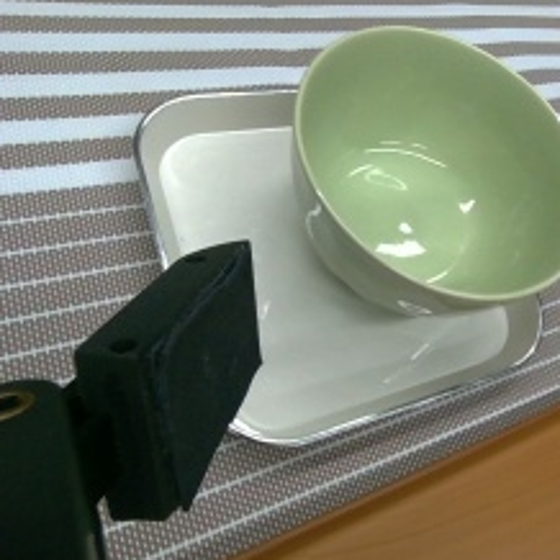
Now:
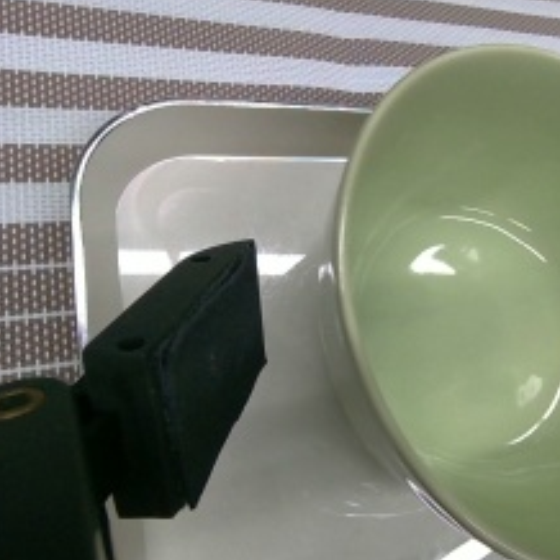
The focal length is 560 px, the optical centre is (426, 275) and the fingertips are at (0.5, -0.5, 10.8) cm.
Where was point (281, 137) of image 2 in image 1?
[252, 115]
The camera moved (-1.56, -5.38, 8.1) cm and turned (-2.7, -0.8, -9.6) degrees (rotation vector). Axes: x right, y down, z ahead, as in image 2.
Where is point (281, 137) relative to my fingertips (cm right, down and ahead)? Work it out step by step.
Match in image 1: (252, 115)
Lens distortion: small
With the camera's turn undone = (252, 115) rotated by (2.7, 0.8, 9.6) degrees = (289, 60)
Disparity in y = 60 - 137 = -77 px
Pixels from centre = 60 - 275 = -215 px
Depth = (focal length · move down - pixels from centre · move ahead) / disparity = (560 · (-5.38) - (-215) · 8.1) / (-77) = (-3012.8 - (-1741.5)) / (-77) = -1271.3 / (-77) = 16.5 cm
Right of the camera = (x - centre x) · depth / focal length = (281 - 426) · 16.5 / 560 = -4.3 cm
Down from the camera = (y - centre y) · depth / focal length = (137 - 275) · 16.5 / 560 = -4.1 cm
From the fingertips = (right, down, depth) - fingertips = (-4.3, -4.1, 16.5) - (0.5, -0.5, 10.8) = (-4.8, -3.6, 5.7) cm
If I closed now, would that point be between the fingertips? no
